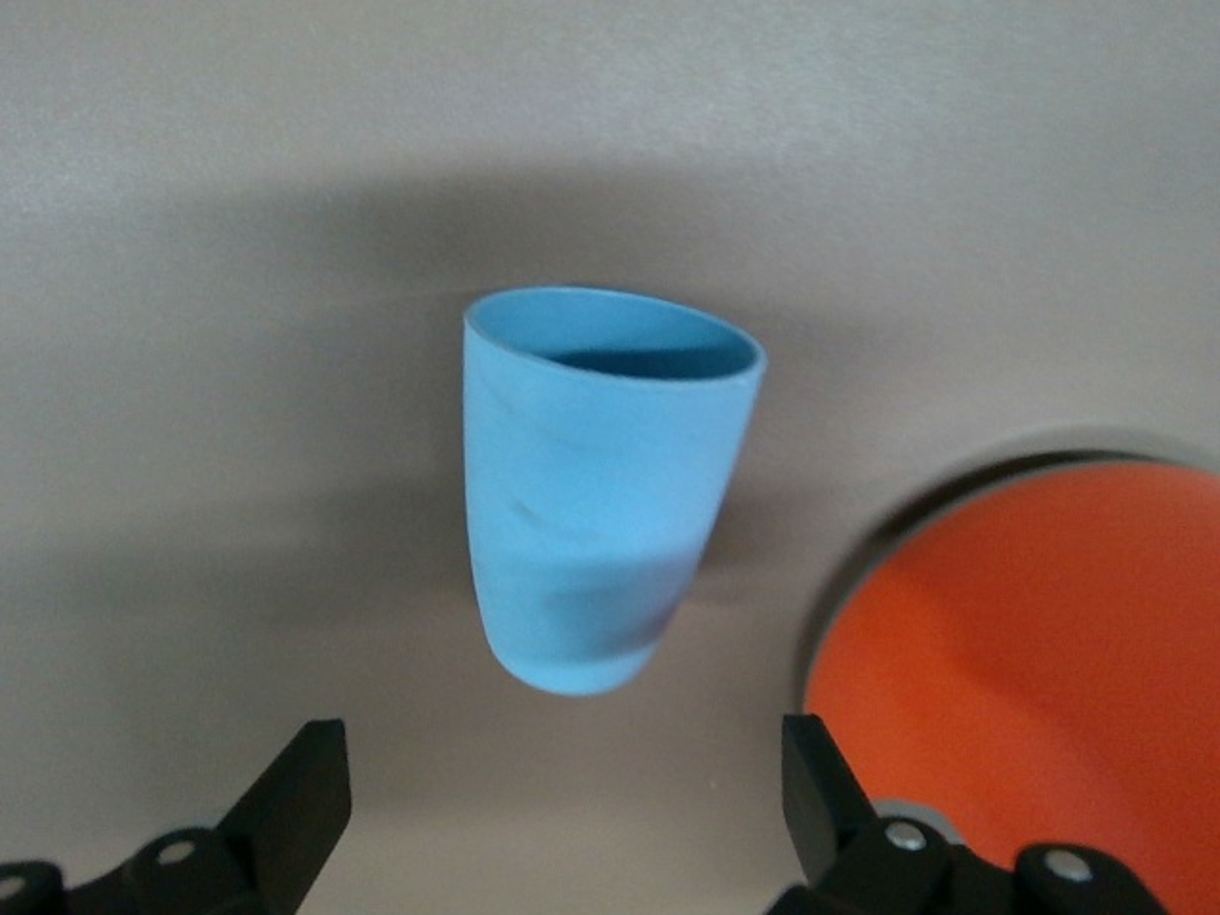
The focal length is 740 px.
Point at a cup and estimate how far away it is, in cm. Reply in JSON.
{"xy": [599, 487], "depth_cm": 18.1}
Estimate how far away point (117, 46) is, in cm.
20.4
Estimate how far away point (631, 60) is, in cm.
20.3
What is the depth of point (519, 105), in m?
0.208
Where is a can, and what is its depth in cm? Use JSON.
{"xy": [1041, 639], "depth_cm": 17.6}
